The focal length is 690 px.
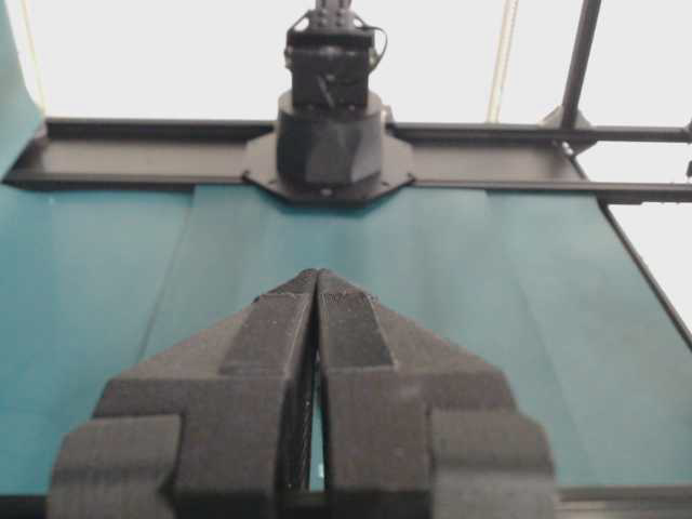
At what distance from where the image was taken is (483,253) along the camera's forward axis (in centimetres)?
73.8

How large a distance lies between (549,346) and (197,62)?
86.7 centimetres

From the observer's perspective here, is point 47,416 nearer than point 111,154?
Yes

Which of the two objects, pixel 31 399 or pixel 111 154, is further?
pixel 111 154

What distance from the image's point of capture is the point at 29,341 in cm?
60.8

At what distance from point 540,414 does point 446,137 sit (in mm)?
560

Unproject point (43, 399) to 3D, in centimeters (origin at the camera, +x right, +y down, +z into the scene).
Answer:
(-23.1, 11.5, 54.7)

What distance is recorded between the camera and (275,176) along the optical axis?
858 millimetres

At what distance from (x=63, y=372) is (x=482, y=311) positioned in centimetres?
37.6

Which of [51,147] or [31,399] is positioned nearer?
[31,399]

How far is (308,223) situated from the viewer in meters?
0.788

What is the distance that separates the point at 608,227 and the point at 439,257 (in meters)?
0.225

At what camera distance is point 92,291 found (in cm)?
67.6

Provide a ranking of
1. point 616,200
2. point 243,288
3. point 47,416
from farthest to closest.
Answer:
point 616,200 > point 243,288 > point 47,416

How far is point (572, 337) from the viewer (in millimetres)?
620

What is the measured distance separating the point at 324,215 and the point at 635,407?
396 millimetres

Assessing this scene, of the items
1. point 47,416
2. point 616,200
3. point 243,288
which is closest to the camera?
point 47,416

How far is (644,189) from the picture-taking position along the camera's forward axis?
87.2 cm

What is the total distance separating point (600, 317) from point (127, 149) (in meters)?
0.657

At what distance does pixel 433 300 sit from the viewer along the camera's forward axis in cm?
66.1

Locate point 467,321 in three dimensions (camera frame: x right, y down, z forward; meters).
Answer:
(0.124, 0.061, 0.634)

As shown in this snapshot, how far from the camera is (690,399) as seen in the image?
1.823 ft

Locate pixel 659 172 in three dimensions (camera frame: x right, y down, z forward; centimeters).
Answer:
(45.6, -11.6, 95.9)
